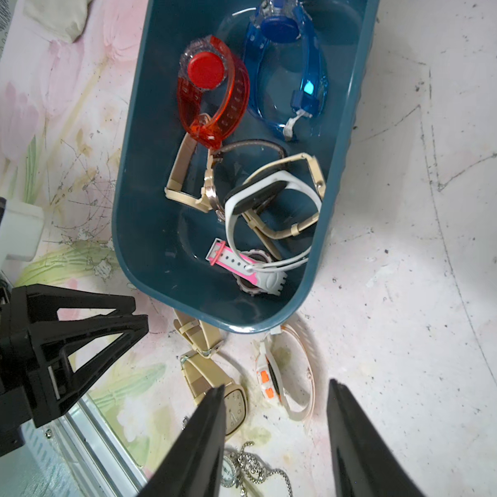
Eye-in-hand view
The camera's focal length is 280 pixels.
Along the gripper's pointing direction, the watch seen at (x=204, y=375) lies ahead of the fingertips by 9.9 centimetres.
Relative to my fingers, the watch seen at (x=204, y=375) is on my left.
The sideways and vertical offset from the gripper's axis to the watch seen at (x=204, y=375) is 5.9 centimetres left and 10.7 centimetres down.
